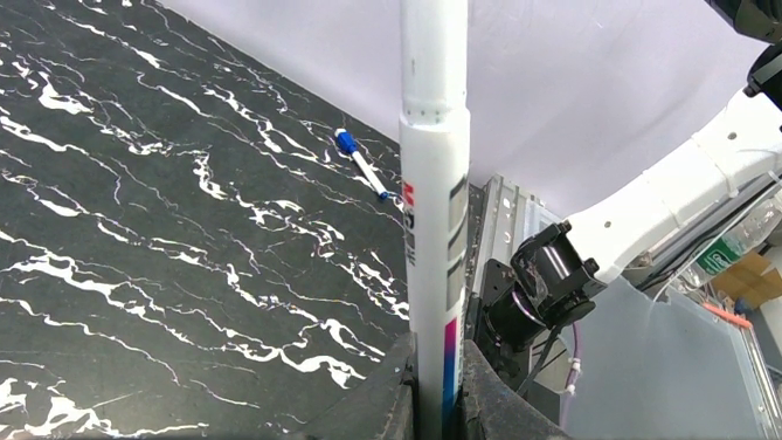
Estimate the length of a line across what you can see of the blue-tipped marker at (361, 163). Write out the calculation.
Real size: about 10.9 cm
Edge pixels: (337, 130), (387, 198)
Size in the image = sqrt((387 - 337)^2 + (198 - 130)^2) = 84 px
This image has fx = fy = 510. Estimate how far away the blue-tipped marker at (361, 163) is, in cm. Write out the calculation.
Depth = focal length * real size / size in the image = 510 * 10.9 / 84 = 66.2 cm
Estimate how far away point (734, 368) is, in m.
0.82
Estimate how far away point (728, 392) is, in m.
0.77
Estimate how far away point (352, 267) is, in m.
0.53
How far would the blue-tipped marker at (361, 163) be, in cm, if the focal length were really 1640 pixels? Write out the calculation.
Depth = focal length * real size / size in the image = 1640 * 10.9 / 84 = 212.8 cm
